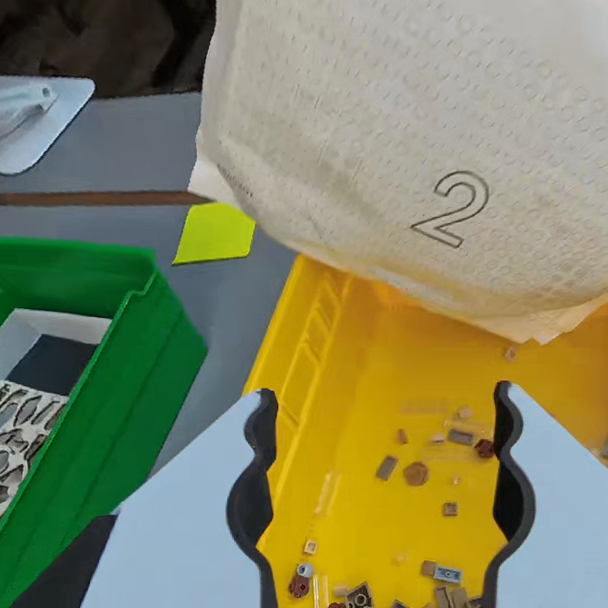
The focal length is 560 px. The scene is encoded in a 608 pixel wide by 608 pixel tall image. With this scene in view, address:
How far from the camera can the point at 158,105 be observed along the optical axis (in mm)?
758

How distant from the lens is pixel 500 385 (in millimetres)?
132

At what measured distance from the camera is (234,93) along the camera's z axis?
28.3 centimetres

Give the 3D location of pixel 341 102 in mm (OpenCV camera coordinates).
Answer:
(19, -78, 263)

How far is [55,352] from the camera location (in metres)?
0.532

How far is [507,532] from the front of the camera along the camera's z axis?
3.75 inches

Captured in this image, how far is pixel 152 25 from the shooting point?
2.633m

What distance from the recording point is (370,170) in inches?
10.99

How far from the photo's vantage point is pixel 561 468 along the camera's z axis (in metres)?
0.091

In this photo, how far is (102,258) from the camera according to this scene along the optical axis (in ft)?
1.454
